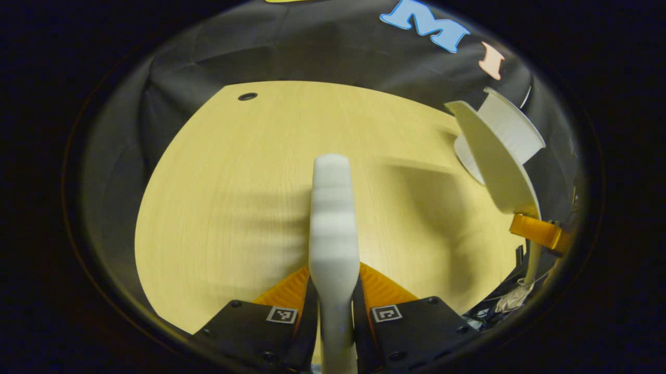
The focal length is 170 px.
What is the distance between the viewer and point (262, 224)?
17.5 centimetres

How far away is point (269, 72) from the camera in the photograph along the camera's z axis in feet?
1.272

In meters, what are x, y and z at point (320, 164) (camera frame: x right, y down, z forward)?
(-0.010, -0.025, 0.141)

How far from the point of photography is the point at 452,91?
43.5 centimetres

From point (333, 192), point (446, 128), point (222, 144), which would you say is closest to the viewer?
point (333, 192)

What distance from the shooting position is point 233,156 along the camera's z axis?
221mm

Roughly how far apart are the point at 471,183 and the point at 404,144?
0.656 ft

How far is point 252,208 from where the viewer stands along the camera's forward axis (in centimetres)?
18.3

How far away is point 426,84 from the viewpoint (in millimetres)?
432

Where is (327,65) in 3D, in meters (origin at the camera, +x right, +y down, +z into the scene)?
(-0.017, -0.456, 0.389)

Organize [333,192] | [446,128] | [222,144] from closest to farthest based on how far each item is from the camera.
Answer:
1. [333,192]
2. [222,144]
3. [446,128]

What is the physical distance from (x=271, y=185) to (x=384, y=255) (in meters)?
0.174

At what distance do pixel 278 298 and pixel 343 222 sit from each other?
7.4 cm

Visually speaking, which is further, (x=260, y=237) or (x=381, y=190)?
(x=381, y=190)

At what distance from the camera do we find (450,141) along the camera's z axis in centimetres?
36.8

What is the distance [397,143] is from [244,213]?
0.984ft

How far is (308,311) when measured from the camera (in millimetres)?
67

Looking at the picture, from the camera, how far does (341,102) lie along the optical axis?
0.357 meters

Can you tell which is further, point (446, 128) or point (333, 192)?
point (446, 128)

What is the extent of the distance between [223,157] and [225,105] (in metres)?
0.224

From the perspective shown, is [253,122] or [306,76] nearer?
[253,122]

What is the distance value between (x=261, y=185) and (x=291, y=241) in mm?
90

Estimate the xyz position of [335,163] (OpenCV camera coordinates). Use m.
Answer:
(0.002, -0.026, 0.140)
